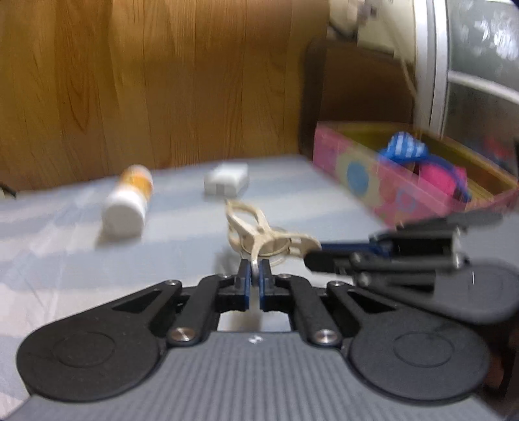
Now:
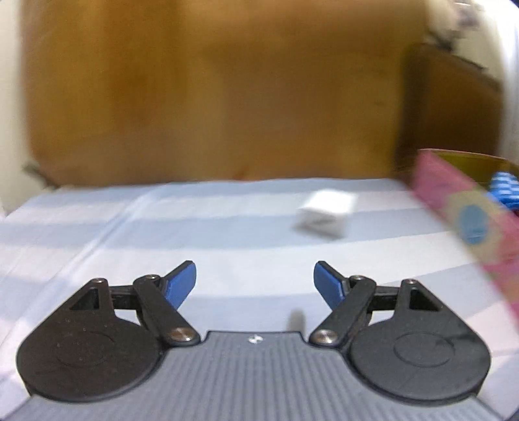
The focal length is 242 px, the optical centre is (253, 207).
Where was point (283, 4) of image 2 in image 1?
[193, 19]
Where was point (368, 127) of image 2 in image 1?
[270, 114]
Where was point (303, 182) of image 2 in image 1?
[215, 165]
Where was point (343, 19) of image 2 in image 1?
[243, 26]
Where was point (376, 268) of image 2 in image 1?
[264, 215]
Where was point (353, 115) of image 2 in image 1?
[255, 105]
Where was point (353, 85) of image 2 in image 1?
[253, 79]
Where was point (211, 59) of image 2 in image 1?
[135, 71]
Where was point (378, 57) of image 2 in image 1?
[276, 54]
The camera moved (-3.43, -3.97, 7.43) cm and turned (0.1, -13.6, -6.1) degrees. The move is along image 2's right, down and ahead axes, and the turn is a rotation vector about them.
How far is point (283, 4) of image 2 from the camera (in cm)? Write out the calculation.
In image 1: (193, 19)
Lens distortion: too large to triangulate
Estimated depth ≈ 24.2 cm
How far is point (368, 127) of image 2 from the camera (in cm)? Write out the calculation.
In image 1: (270, 114)
Lens distortion: too large to triangulate
Estimated depth ≈ 35.8 cm
